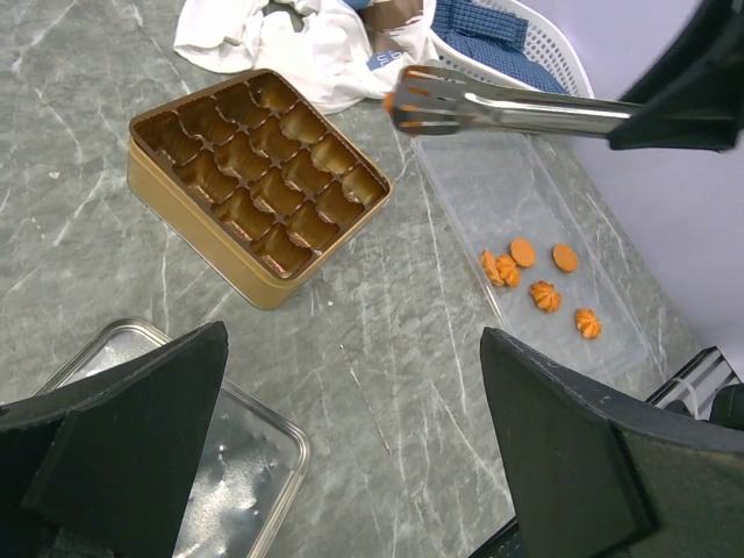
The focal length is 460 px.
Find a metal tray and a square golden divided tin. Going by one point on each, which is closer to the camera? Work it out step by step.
Metal tray: at (254, 462), depth: about 34.6 cm
Square golden divided tin: at (236, 162), depth: about 42.0 cm
Compare the depths: 34.6 < 42.0
Closer to the camera: metal tray
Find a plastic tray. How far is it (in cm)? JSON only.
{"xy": [494, 186], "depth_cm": 64.9}
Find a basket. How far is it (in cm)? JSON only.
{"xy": [549, 47], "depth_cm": 80.7}
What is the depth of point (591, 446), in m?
0.07
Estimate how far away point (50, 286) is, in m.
0.34
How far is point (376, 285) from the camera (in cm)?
47.5
